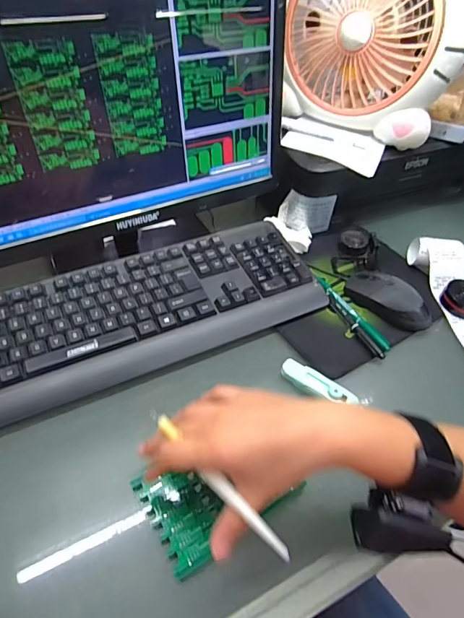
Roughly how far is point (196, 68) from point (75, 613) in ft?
1.74

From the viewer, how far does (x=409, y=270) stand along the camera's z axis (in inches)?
23.54

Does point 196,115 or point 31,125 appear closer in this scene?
point 31,125

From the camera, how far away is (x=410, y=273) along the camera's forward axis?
23.33 inches

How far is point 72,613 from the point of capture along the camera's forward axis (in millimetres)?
306

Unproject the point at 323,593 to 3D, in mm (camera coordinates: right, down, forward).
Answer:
(73, 227, 324)

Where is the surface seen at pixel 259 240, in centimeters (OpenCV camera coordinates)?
(3.8, -9.5, 56.0)

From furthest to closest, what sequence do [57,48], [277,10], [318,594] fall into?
[277,10]
[57,48]
[318,594]

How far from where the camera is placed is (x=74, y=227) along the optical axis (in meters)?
0.49

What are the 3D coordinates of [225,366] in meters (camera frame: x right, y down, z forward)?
(-0.007, 0.066, 0.466)

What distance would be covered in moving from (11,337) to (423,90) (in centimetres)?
58.3

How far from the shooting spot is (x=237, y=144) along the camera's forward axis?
0.54 meters

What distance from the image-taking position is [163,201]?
523 mm

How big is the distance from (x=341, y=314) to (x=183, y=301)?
0.20 metres

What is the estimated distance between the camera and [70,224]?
19.04 inches

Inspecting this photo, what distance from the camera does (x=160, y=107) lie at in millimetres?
463

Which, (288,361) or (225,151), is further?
(225,151)

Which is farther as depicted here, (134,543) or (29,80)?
(29,80)

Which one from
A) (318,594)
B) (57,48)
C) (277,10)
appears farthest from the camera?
(277,10)

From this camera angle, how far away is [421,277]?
1.909 feet

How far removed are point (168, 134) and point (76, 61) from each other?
0.12 meters

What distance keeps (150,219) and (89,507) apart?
0.34 m

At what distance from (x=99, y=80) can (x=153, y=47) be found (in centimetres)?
6.8
